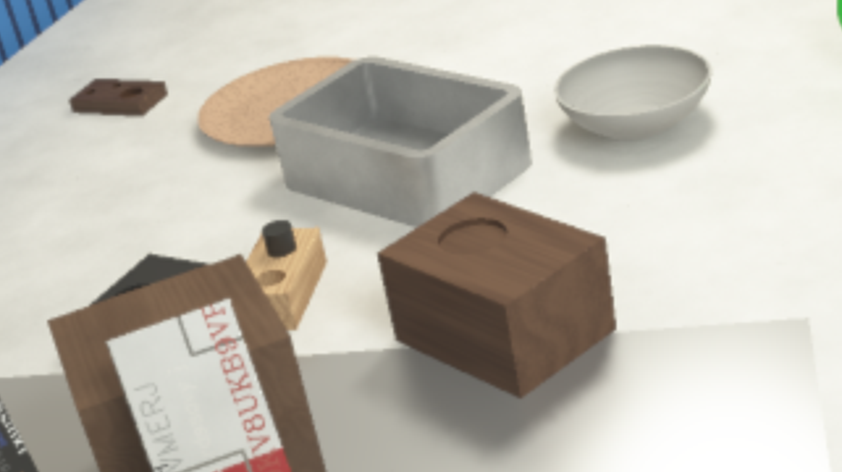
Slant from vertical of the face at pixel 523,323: 1°
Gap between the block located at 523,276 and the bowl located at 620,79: 13.9 centimeters
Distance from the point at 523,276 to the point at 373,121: 32.5 centimeters
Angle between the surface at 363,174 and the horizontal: 90°
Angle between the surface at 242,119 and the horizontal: 2°
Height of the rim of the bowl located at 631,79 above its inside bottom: 3.0 centimeters
